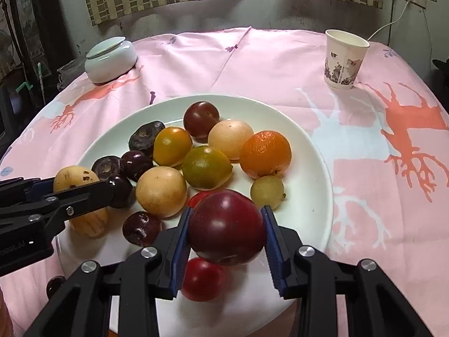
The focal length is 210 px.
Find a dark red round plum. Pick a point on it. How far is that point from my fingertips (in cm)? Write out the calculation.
Where the fingertips would meet: pixel (230, 216), depth ≈ 12.9 cm
Dark red round plum: pixel (228, 226), depth ≈ 9.3 cm
Forward = object depth − fingertip depth = 9.3 − 12.9 = -3.6 cm
Right of the fingertips ≈ -0.1 cm
Down from the fingertips ≈ -0.5 cm
Distance = √(forward² + right² + down²) = √((-3.6)² + (-0.1)² + (-0.5)²) = 3.6 cm
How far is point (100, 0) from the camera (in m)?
0.808
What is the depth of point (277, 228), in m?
0.096
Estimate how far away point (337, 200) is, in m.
0.173
